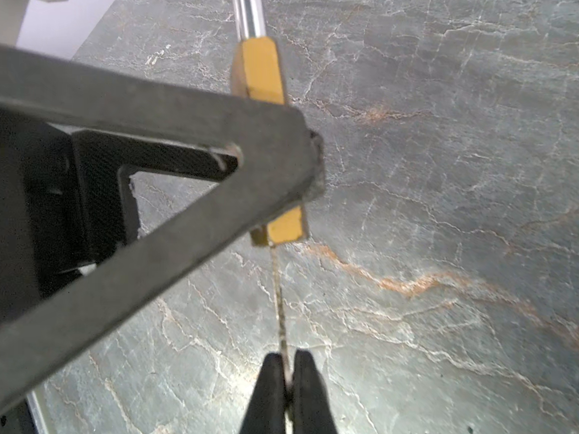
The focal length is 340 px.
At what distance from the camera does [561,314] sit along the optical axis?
0.577 ft

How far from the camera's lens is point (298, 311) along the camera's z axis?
0.230m

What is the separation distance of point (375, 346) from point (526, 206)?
0.373 ft

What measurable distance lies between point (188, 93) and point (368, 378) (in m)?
0.189

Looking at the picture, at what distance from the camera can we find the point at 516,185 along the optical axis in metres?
0.195

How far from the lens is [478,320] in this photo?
0.620ft

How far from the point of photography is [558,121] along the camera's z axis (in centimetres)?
19.3

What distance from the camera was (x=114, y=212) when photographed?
0.123 m

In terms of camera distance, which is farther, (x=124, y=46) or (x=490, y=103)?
(x=124, y=46)

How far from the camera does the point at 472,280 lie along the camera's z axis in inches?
7.63

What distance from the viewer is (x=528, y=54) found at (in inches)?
8.16

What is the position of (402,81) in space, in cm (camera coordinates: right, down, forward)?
(8.2, -9.4, 23.7)

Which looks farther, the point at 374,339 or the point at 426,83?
the point at 426,83

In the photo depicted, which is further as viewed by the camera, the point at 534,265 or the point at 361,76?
the point at 361,76

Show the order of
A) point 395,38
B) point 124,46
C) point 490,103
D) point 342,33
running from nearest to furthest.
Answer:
point 490,103
point 395,38
point 342,33
point 124,46

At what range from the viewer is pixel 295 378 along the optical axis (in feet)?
0.278

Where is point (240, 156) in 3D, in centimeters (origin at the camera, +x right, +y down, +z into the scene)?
(-1.0, -1.2, 6.7)

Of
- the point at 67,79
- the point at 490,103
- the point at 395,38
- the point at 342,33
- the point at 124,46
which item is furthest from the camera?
the point at 124,46

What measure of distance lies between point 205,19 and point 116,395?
33.9cm

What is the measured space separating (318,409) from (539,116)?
8.29 inches

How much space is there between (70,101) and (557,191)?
0.227 m

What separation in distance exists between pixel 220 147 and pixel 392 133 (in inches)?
7.45

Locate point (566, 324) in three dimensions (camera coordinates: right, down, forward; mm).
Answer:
(137, 49, 174)
